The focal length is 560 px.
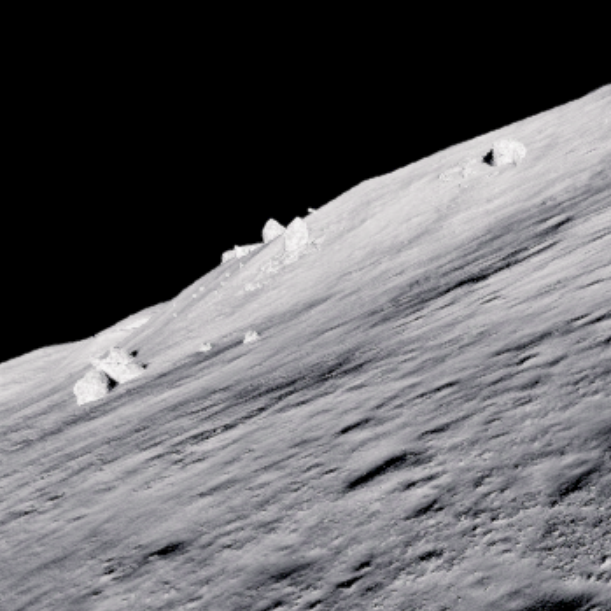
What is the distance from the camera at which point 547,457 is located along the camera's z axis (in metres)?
7.81

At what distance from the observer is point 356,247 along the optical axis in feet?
180

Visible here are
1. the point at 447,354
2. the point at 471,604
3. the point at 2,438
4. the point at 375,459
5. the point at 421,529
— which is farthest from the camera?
the point at 2,438

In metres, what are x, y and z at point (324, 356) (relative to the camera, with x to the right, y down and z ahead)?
(0.83, 2.20, 23.00)

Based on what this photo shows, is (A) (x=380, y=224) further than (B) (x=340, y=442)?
Yes

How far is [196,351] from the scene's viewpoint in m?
47.4

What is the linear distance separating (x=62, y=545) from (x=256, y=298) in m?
42.9

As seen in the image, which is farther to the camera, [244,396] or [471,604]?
[244,396]

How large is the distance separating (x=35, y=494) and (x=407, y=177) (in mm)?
56300

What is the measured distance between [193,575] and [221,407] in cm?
1329

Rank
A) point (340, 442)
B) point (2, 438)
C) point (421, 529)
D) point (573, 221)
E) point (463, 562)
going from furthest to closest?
point (2, 438) > point (573, 221) > point (340, 442) > point (421, 529) > point (463, 562)

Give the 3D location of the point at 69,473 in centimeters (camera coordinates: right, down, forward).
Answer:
(-975, 708, 2323)

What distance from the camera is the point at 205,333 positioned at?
5384 cm

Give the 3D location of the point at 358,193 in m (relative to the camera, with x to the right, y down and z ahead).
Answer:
(6.79, -13.32, 72.87)

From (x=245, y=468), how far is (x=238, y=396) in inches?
368

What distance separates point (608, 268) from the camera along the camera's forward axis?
16.7 meters

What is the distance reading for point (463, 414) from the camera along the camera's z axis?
35.7 ft

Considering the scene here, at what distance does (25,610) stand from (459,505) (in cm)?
941

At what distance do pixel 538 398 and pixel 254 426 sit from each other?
9564mm

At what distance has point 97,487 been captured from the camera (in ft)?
61.3

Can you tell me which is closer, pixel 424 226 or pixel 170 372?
pixel 170 372

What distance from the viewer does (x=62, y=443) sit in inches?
1284

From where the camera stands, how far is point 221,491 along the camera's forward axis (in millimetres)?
12876
